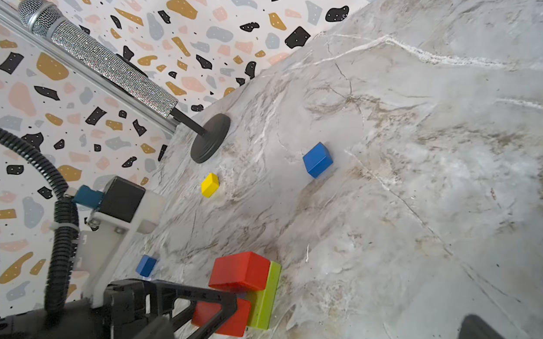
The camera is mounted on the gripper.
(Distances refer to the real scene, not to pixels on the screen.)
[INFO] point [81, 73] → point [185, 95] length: 26.4 centimetres
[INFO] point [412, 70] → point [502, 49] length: 9.2 centimetres
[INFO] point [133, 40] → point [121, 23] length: 4.1 centimetres
